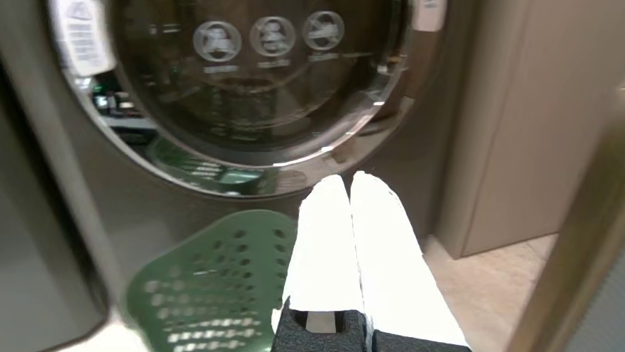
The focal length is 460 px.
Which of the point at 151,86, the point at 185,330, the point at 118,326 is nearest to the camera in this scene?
the point at 151,86

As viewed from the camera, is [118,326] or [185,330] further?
[118,326]

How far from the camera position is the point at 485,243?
1.016m

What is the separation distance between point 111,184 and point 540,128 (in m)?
0.743

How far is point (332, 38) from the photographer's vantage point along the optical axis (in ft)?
2.158

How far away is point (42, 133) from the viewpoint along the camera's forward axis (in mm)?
620

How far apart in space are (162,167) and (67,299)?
348mm

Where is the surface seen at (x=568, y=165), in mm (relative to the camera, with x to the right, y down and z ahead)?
(523, -20, 947)

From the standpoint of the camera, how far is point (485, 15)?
75.0 cm

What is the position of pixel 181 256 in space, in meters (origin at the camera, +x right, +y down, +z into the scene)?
(-0.194, 0.118, 0.663)

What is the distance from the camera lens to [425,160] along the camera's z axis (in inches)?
33.47

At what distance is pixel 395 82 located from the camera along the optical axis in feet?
2.358

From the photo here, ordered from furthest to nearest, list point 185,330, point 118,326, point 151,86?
point 118,326, point 185,330, point 151,86

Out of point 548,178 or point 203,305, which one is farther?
point 548,178

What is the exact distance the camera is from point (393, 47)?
2.280 ft

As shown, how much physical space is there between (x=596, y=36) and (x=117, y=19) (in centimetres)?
73.2

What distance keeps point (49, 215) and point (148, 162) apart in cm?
20.1

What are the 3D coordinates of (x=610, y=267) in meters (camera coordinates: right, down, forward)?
(0.306, 0.094, 0.469)

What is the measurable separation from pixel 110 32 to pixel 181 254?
0.308 meters

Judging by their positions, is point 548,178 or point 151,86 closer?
point 151,86

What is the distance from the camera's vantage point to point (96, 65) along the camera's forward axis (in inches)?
22.40

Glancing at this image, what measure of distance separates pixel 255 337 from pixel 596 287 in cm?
56.6

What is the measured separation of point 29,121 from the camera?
0.647 meters
